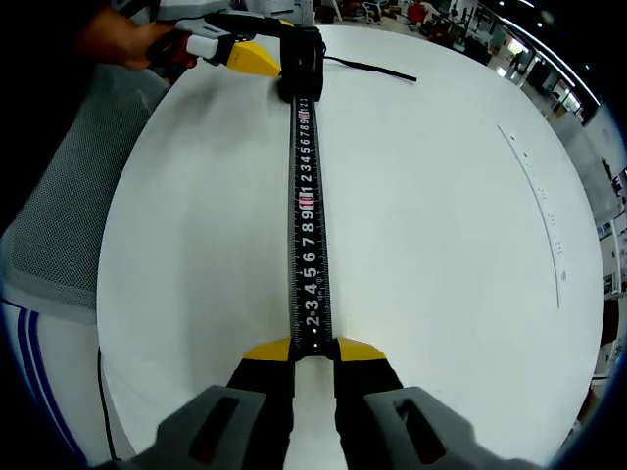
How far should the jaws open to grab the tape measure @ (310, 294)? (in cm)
Approx. 2.1 cm
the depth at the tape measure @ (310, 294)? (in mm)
Approx. 114 mm
